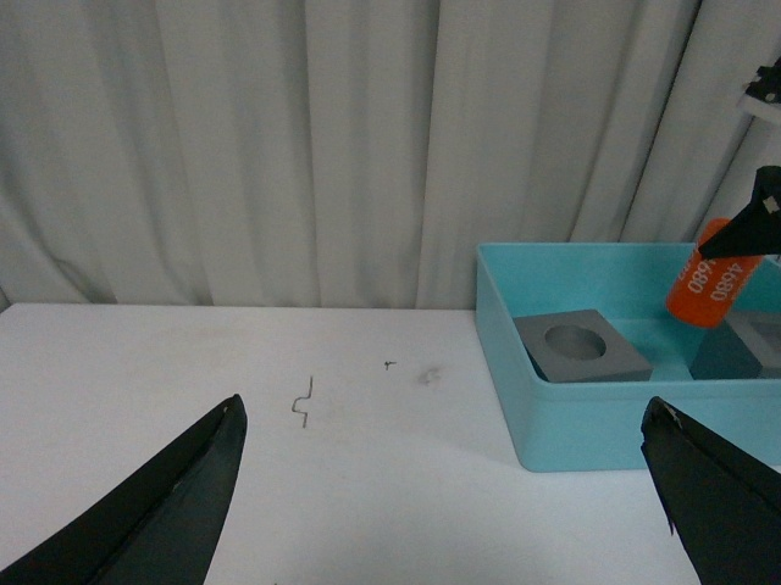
left or right from the fingertips to the block at x=574, y=346: right
forward reach from the jaw tips to the box at x=568, y=425 (cm): 19.1
viewer distance to the block at x=574, y=346 (cm): 42.6
